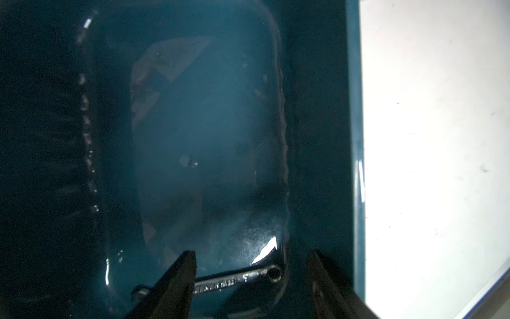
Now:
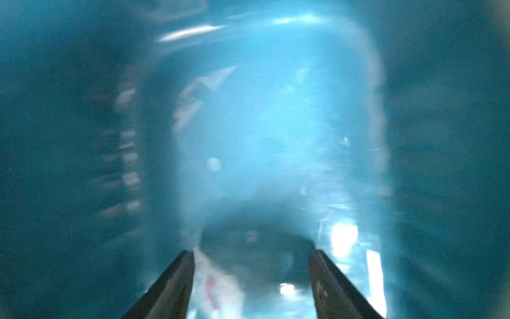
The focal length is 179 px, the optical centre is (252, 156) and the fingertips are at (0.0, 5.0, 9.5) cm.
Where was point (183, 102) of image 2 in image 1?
[140, 92]
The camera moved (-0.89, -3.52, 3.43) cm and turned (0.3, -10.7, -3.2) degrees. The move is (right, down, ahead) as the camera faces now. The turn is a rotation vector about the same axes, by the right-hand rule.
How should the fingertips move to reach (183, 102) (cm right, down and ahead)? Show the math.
In image 1: (140, 92)
Lens distortion: small, but non-square pixels can throw off triangulation
Depth by eye ≈ 10.4 cm
Right of the camera = (x - centre x) × depth / focal length = (183 - 252) × 10.4 / 179 = -4.0 cm
Down from the camera = (y - centre y) × depth / focal length = (102 - 156) × 10.4 / 179 = -3.1 cm
Offset = (right, down, depth) - fingertips = (-4.0, -3.1, 10.4) - (0.0, 5.0, 9.5) = (-4.0, -8.1, 0.9) cm
Would the fingertips close on that exact spot? no
